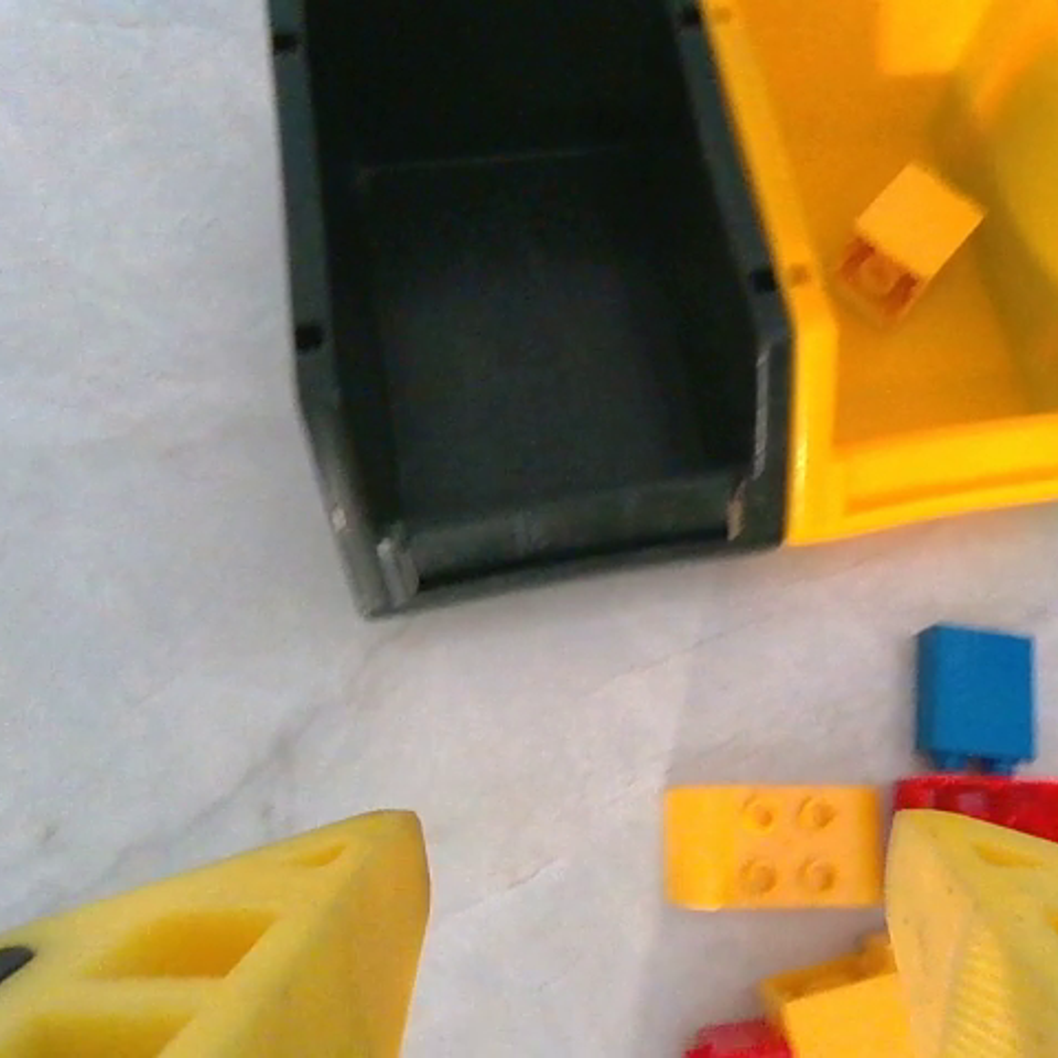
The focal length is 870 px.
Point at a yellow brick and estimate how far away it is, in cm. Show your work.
Pixel: (774, 843)
Edges: (771, 785), (771, 909)
Span in pixels = 909 - 785 = 124 px
True span ~ 3.2 cm
Depth = focal length * true span / span in pixels = 870 * 3.2 / 124 = 22.5 cm
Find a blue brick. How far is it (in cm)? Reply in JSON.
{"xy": [975, 693], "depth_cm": 25.8}
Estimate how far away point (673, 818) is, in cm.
24.7
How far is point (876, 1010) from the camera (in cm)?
21.3
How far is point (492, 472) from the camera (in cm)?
27.5
